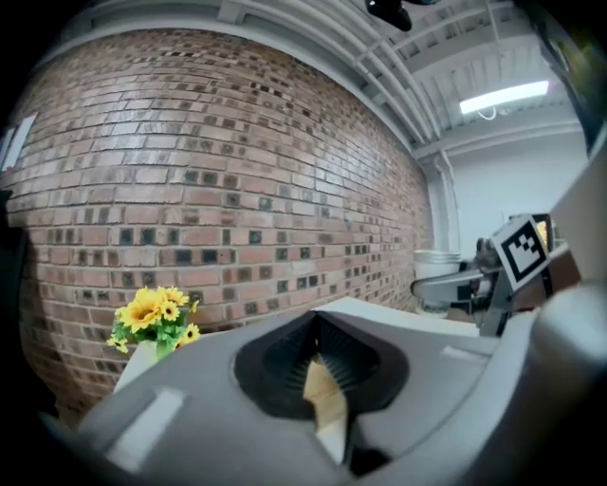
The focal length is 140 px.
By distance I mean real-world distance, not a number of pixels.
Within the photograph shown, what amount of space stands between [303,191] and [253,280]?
37.7 centimetres

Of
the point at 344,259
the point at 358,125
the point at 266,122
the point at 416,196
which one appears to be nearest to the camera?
the point at 266,122

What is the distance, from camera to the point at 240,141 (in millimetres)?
414

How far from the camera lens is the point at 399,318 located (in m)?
0.381

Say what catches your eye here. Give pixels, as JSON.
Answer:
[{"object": "cups", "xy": [439, 261]}]

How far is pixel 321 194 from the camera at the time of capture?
0.608 metres

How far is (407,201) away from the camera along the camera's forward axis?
124.6cm

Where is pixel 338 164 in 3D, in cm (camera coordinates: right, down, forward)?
(15.0, -38.4, 68.0)

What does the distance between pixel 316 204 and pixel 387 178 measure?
80.1 cm

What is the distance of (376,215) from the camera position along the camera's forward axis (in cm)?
85.2

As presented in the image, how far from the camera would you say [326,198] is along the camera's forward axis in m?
0.620

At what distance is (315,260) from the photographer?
56.7 centimetres

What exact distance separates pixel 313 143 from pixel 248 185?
15.20 inches

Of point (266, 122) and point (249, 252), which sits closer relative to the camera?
point (249, 252)

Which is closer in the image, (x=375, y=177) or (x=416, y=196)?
(x=375, y=177)

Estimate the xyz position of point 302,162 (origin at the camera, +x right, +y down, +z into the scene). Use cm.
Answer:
(-2.9, -32.0, 55.5)

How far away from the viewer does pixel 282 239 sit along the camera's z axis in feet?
1.617

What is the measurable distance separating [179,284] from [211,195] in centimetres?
27.1
